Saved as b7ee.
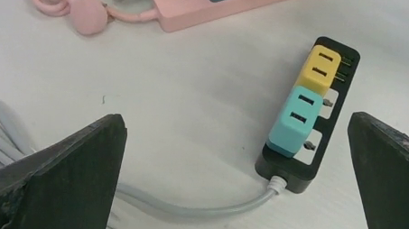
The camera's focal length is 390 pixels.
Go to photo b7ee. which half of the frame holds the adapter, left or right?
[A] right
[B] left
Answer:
A
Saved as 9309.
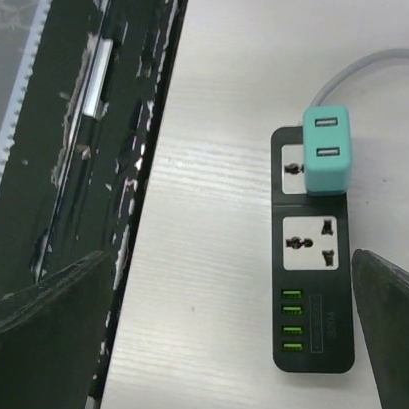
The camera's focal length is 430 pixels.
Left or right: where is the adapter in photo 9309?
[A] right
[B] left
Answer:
A
